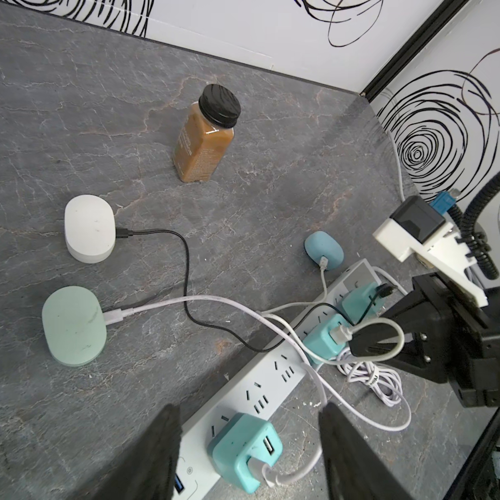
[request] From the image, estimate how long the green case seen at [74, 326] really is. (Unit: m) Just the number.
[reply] 0.060
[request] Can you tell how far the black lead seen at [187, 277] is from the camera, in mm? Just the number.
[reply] 308
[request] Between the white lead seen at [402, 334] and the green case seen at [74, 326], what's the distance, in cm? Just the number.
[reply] 27.4
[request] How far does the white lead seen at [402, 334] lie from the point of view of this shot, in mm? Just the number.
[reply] 248
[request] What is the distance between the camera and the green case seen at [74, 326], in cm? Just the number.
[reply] 21.8
